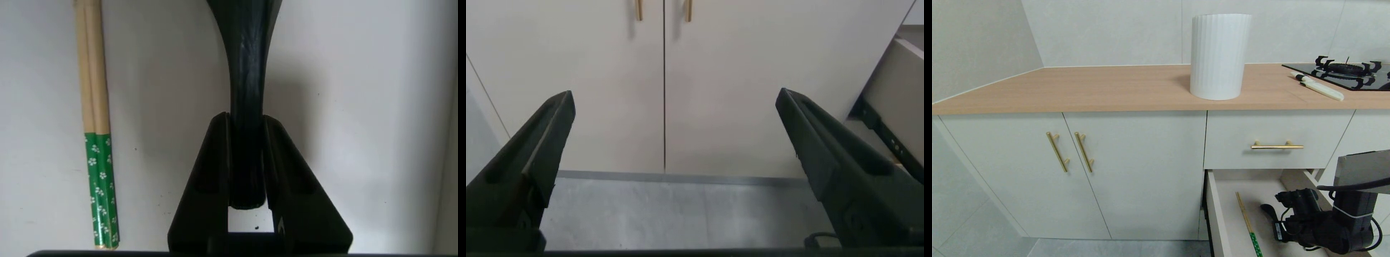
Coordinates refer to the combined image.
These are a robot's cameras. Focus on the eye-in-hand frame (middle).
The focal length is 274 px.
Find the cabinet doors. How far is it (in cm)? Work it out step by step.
Position in the image: (741, 58)
Edges: (666, 68), (874, 68)
Span in pixels = 874 - 666 = 208 px
Physical span ≈ 41.5 cm
Depth = focal length · physical span / span in pixels = 274 · 41.5 / 208 = 54.7 cm
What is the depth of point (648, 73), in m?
0.58
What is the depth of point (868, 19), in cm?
47.6
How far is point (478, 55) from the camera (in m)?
0.56
